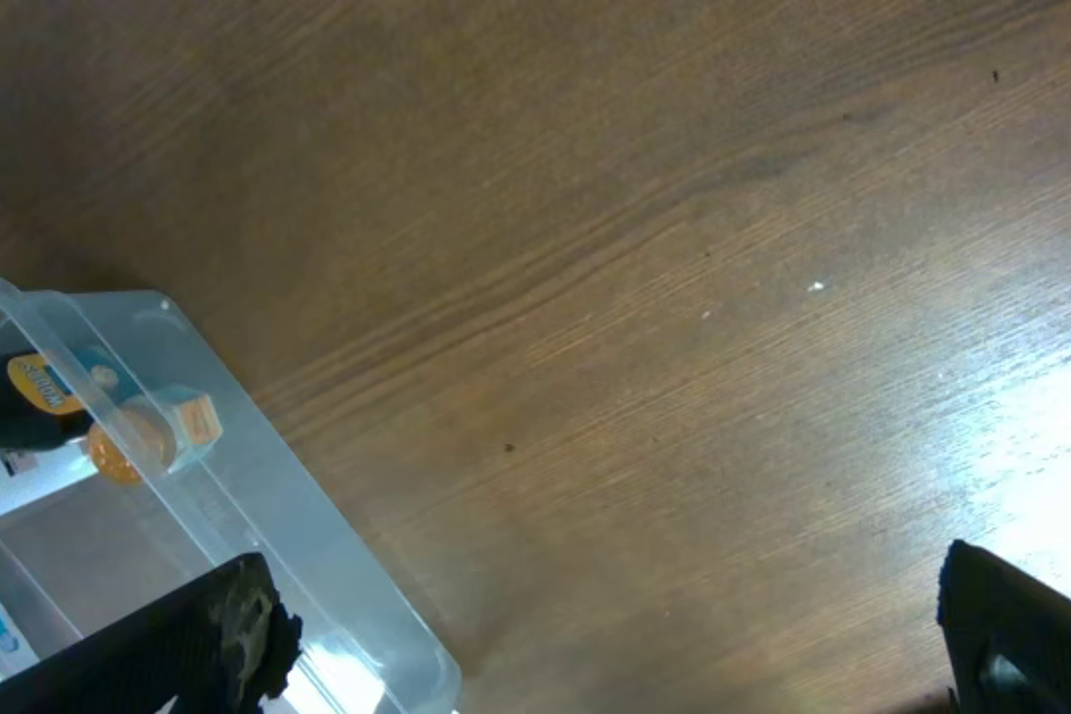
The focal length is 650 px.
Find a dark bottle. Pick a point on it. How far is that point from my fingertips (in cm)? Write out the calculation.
Where the fingertips would meet: pixel (581, 591), depth ≈ 9.5 cm
Dark bottle: pixel (18, 409), depth ≈ 30.5 cm
Ahead = object depth - fingertip depth = 30.5 - 9.5 = 21.0 cm
Right of the fingertips ≈ -27.0 cm
Down from the fingertips ≈ -0.9 cm
Straight-line distance = √(ahead² + right² + down²) = √(21.0² + (-27.0)² + (-0.9)²) = 34.2 cm
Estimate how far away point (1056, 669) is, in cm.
6.9
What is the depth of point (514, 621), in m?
0.38
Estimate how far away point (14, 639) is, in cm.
41.1
